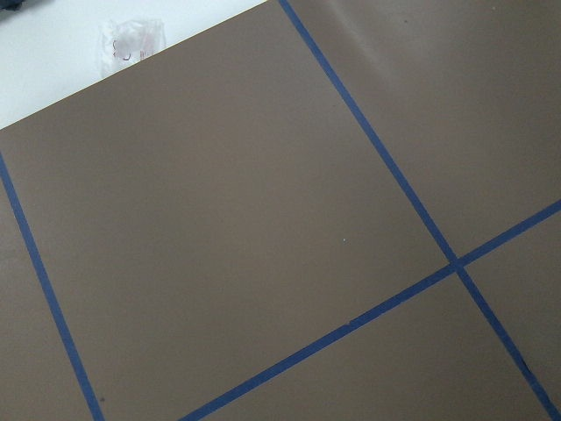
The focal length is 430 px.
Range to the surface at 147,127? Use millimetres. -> 504
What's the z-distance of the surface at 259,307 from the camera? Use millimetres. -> 447
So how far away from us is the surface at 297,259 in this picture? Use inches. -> 18.1
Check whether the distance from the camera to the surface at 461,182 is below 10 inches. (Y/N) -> N
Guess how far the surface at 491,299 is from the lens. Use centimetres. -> 44.3
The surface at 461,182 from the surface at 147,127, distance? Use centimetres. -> 37.1
